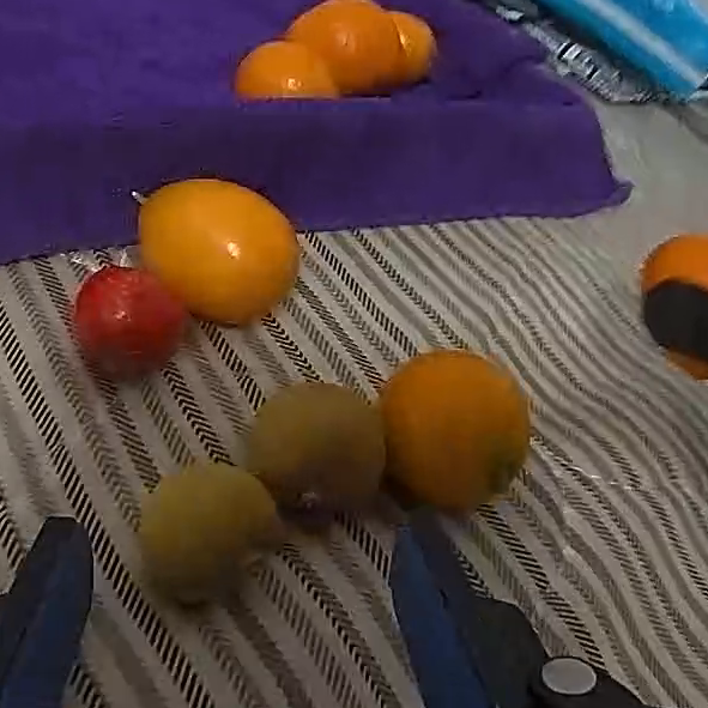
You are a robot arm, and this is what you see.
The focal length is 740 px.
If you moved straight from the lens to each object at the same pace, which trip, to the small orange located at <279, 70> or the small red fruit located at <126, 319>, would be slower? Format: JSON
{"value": "the small orange"}
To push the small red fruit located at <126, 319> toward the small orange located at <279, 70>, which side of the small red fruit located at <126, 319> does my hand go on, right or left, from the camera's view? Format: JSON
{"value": "left"}
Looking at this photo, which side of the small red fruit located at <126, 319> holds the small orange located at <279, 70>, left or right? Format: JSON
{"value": "right"}
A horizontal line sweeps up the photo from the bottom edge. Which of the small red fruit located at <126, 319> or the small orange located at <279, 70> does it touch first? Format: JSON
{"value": "the small red fruit"}
